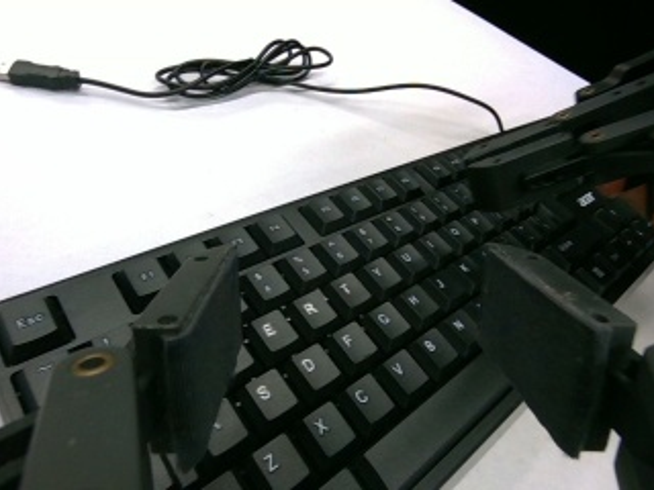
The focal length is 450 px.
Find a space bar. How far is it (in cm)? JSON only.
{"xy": [403, 454], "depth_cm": 14.4}
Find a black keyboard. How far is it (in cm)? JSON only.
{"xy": [370, 399], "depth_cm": 15.2}
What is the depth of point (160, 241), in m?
0.200
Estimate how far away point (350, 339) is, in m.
0.166
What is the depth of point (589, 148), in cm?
17.0
